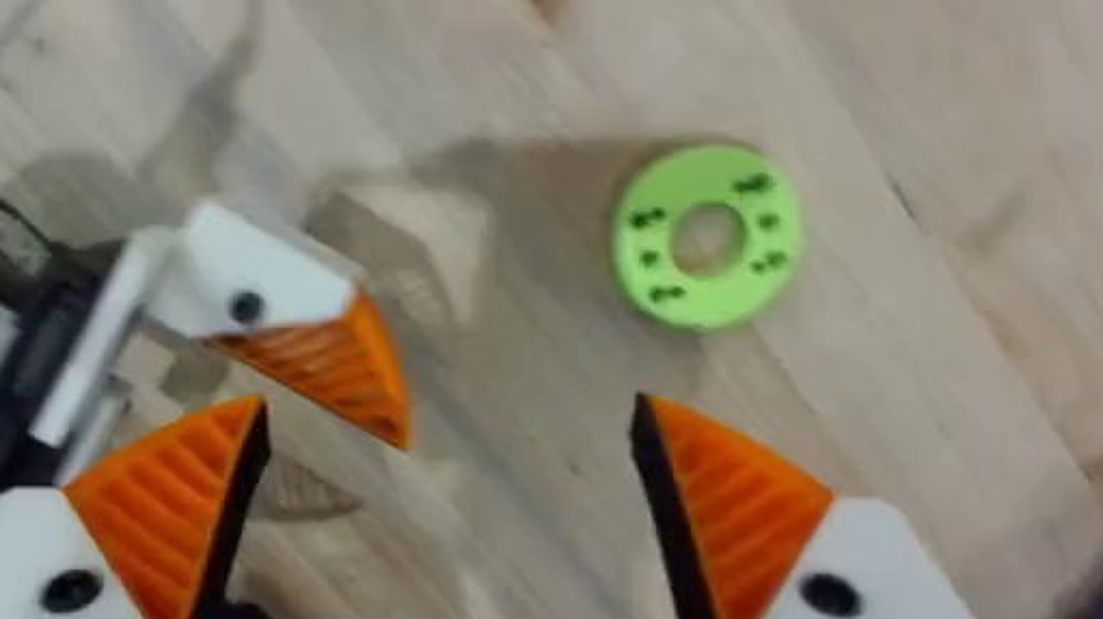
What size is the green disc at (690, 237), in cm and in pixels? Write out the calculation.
Actual size: about 8.8 cm
Opposite edges: (614, 237), (799, 237)
Size in pixels = 799 - 614 = 185 px
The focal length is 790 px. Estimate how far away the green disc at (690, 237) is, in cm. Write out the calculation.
Distance from the camera = focal length * actual size / size in pixels = 790 * 8.8 / 185 = 37.6 cm
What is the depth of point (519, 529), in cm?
44.7
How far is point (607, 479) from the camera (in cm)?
43.7
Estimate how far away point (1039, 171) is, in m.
0.38
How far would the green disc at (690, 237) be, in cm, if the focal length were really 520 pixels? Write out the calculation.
Distance from the camera = focal length * actual size / size in pixels = 520 * 8.8 / 185 = 24.7 cm
